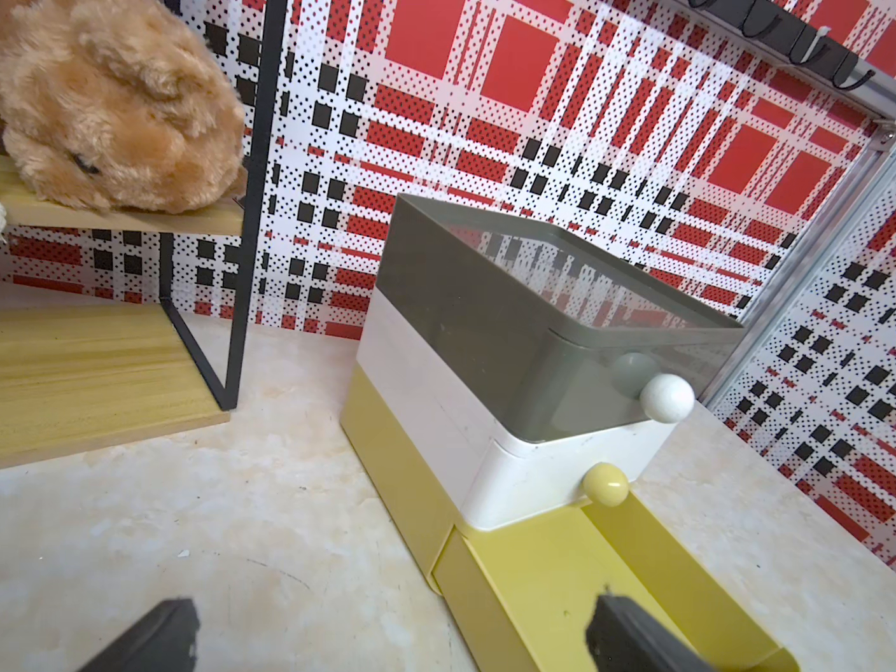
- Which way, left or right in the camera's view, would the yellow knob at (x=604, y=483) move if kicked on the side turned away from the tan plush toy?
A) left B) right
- A)
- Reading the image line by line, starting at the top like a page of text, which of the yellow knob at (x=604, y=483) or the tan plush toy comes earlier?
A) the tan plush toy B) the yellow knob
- A)
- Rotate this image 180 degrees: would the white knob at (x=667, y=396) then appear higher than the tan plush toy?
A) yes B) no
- A)
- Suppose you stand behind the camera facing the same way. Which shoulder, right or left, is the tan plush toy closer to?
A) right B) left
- B)
